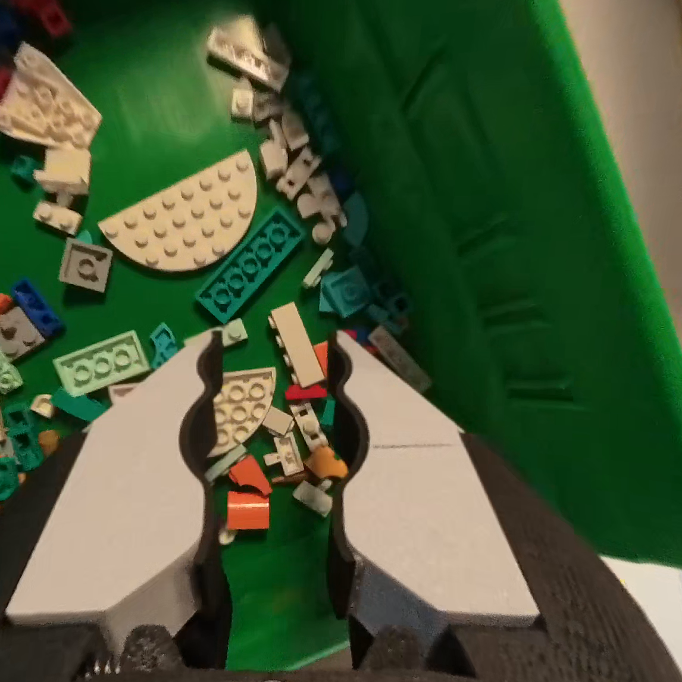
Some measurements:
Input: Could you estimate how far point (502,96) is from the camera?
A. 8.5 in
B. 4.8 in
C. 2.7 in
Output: B
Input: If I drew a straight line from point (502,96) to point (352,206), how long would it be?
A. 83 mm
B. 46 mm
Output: A
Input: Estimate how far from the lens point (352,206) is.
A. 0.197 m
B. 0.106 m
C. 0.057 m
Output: A
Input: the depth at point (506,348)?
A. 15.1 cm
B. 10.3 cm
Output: A
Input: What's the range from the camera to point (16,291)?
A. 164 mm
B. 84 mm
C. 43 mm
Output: A
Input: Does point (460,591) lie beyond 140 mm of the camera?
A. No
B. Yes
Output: A
